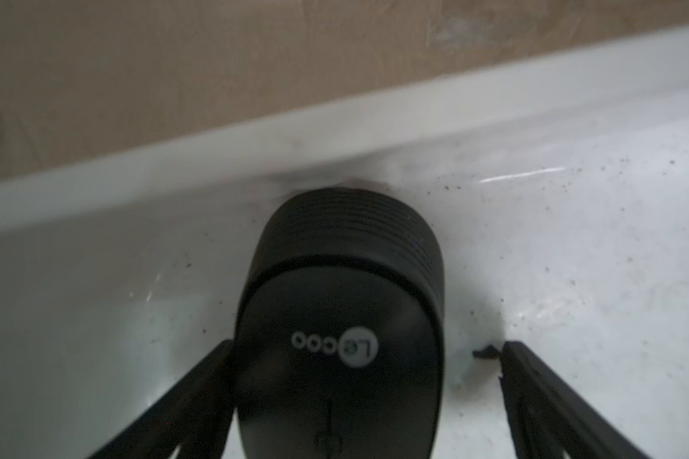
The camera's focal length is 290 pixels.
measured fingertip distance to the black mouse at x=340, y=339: 30 millimeters
